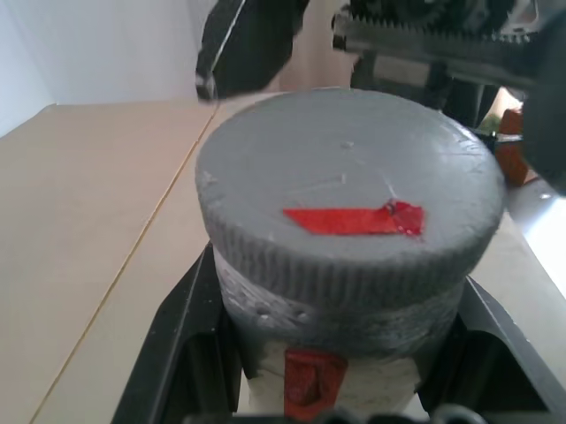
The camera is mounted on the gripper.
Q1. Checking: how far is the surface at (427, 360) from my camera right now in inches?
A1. The distance from the camera to the surface at (427, 360) is 2.5 in.

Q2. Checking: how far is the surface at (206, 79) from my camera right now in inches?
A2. The distance from the camera to the surface at (206, 79) is 2.8 in.

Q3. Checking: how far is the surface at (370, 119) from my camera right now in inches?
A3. The distance from the camera to the surface at (370, 119) is 2.5 in.

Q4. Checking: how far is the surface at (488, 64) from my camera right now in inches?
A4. The distance from the camera to the surface at (488, 64) is 3.6 in.

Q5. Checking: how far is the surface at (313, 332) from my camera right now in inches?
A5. The distance from the camera to the surface at (313, 332) is 2.1 in.

